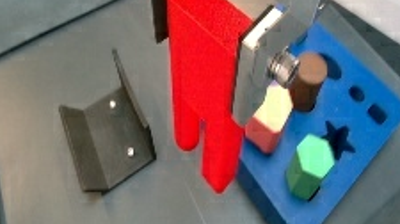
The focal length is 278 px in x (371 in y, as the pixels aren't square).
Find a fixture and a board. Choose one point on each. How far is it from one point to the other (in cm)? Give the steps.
Fixture: at (106, 125), depth ≈ 44.0 cm
Board: at (350, 157), depth ≈ 35.9 cm
Gap in the image plane ≈ 34.5 cm
Depth gap = 44.0 − 35.9 = 8.1 cm
Straight-line distance = √(gap in the image plane² + depth gap²) = √(34.5² + 8.1²) = 35.4 cm
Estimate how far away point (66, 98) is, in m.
0.473
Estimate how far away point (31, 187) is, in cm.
40.9
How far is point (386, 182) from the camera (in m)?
0.394
